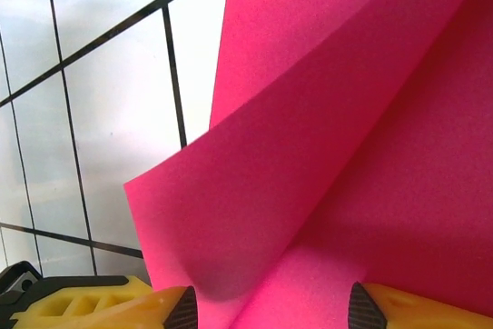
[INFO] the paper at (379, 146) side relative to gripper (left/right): right
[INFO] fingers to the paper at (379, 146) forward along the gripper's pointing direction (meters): 0.006
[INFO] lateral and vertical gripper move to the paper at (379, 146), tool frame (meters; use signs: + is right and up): (0.023, 0.042)
